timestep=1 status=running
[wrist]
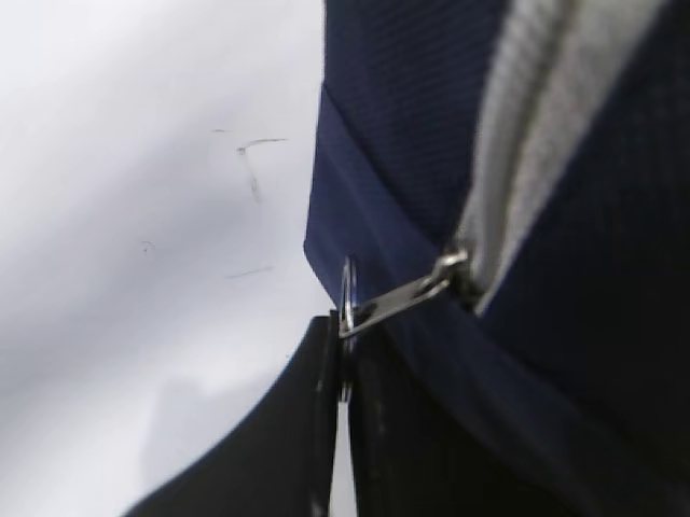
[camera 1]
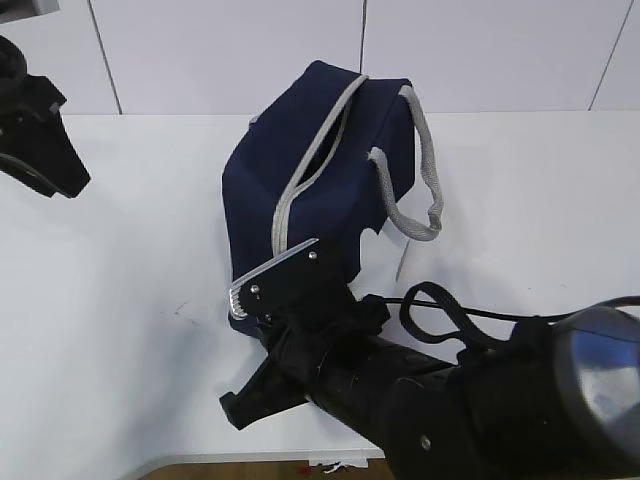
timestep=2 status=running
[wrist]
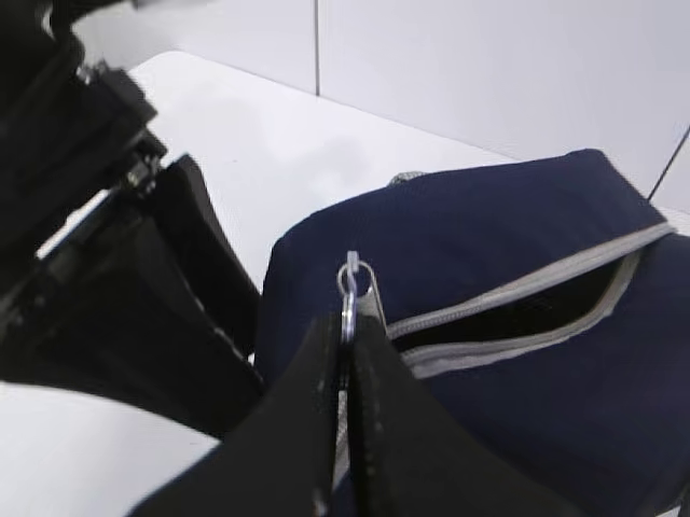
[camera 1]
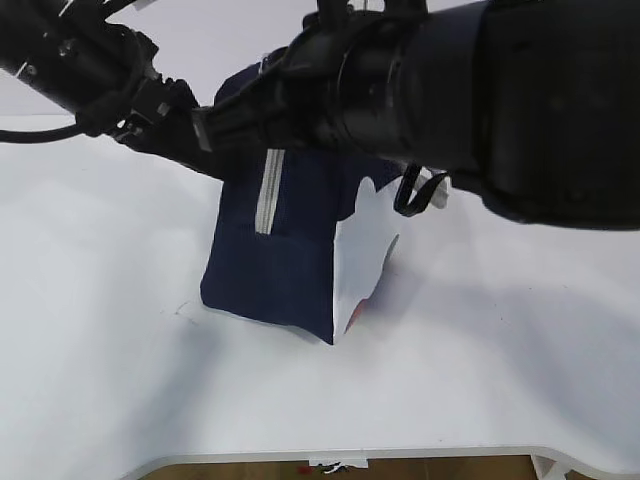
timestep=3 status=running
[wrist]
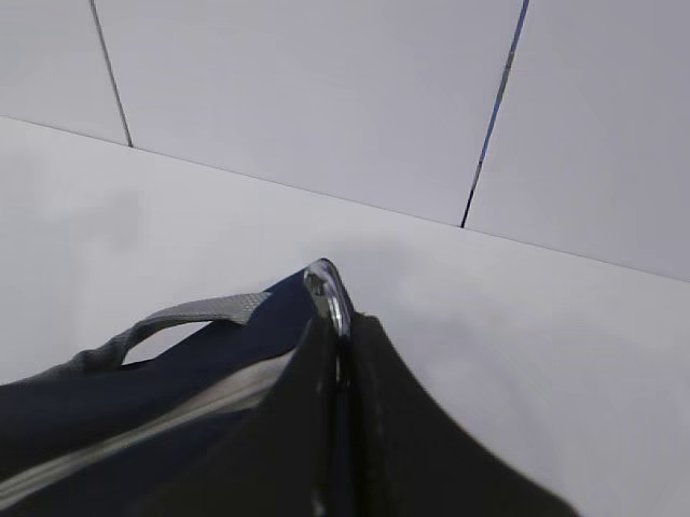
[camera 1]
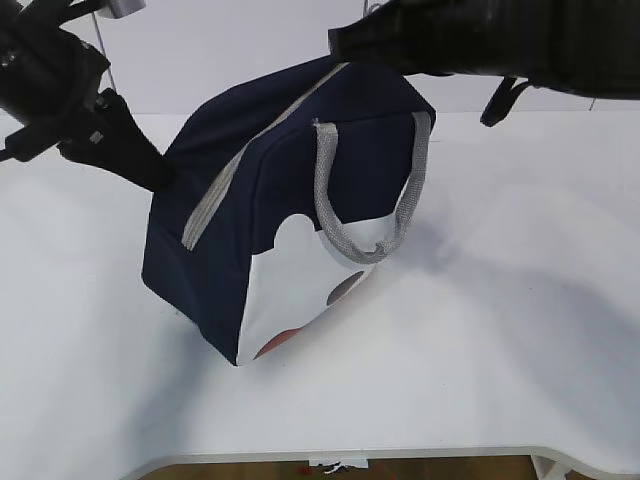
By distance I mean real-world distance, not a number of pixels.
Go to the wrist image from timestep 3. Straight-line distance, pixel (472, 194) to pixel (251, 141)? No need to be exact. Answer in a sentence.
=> The distance of pixel (472, 194) from pixel (251, 141) is about 24 centimetres.
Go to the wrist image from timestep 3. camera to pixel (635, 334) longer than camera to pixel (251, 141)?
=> no
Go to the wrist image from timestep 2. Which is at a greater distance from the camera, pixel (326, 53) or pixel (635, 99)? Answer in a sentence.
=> Depth comparison of pixel (326, 53) and pixel (635, 99): the farther is pixel (326, 53).
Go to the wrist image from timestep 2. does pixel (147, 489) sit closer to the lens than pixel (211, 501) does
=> no
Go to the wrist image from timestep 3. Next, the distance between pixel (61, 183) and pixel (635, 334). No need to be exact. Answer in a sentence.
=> Between pixel (61, 183) and pixel (635, 334), the distance is 60 centimetres.
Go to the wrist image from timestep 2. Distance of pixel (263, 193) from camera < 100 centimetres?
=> yes
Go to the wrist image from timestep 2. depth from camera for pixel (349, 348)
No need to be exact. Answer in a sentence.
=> From the lens, pixel (349, 348) is about 10 centimetres away.
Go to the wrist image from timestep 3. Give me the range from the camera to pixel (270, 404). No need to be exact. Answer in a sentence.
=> The distance between the lens and pixel (270, 404) is 8 centimetres.
